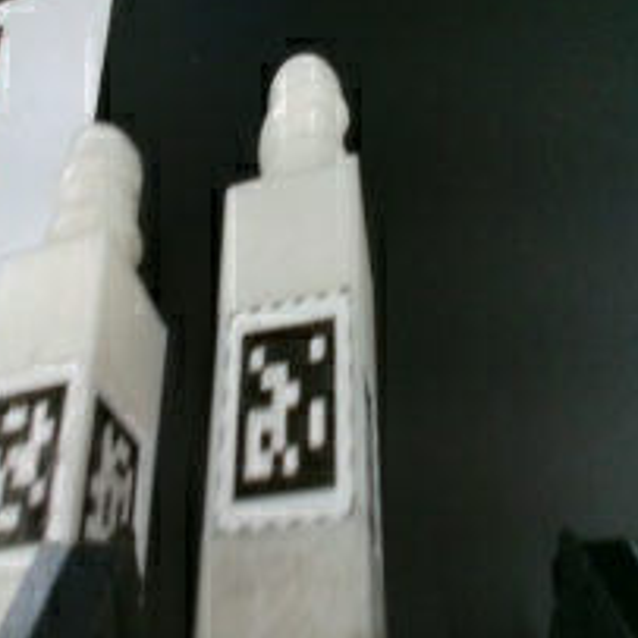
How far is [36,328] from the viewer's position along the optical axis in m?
0.11

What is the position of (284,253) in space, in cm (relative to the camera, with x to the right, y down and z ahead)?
(-0.7, -0.8, 10.4)

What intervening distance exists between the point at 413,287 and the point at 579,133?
0.05m

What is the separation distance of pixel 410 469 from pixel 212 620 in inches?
2.07

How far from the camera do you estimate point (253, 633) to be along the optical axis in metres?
0.08

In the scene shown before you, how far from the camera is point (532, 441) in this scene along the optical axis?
0.375 ft

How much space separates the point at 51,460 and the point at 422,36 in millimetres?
122

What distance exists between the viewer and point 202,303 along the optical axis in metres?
0.14

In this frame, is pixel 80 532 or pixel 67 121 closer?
pixel 80 532

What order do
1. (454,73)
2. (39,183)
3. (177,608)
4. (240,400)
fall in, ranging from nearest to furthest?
(240,400)
(177,608)
(454,73)
(39,183)

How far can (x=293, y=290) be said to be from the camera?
0.10 metres

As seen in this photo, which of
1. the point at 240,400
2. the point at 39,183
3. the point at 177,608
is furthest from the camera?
the point at 39,183

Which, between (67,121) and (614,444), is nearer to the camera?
(614,444)

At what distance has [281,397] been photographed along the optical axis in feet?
0.31

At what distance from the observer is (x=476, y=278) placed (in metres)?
0.13

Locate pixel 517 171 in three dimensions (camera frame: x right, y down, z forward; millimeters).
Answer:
(54, -23, 135)

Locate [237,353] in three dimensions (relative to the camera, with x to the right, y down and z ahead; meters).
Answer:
(-0.016, 0.004, 0.099)

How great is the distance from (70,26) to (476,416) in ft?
0.56

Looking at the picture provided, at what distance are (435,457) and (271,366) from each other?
0.145ft

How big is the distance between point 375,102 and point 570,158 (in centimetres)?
5.5

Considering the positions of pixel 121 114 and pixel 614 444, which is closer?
pixel 614 444

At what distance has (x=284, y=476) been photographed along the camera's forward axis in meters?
0.09

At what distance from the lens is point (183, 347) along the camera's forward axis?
14.0 centimetres
